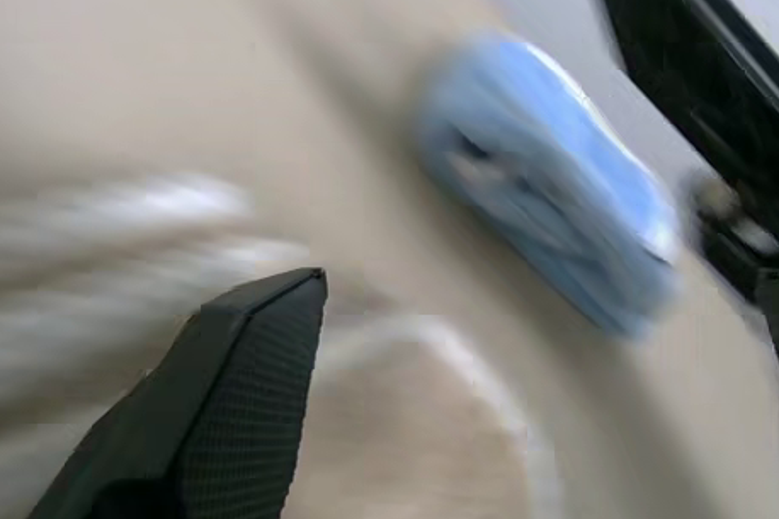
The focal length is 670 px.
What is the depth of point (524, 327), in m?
0.317
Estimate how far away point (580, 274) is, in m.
0.321
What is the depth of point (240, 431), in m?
0.071
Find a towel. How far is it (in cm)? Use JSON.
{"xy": [512, 138], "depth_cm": 28.7}
